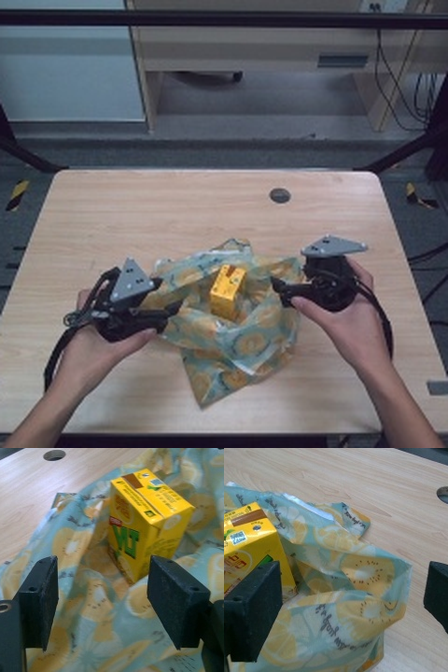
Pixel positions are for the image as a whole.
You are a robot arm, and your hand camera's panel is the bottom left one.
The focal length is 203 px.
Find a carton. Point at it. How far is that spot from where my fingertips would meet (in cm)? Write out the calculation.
Where the fingertips would meet: pixel (99, 573), depth ≈ 11.4 cm
Carton: pixel (144, 518), depth ≈ 15.2 cm
Ahead = object depth − fingertip depth = 15.2 − 11.4 = 3.8 cm
Right of the fingertips ≈ 3.8 cm
Down from the fingertips ≈ -3.9 cm
Total distance = √(ahead² + right² + down²) = √(3.8² + 3.8² + (-3.9)²) = 6.6 cm
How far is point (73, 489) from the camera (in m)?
0.360
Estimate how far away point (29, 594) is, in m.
0.072
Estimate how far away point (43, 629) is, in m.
0.076
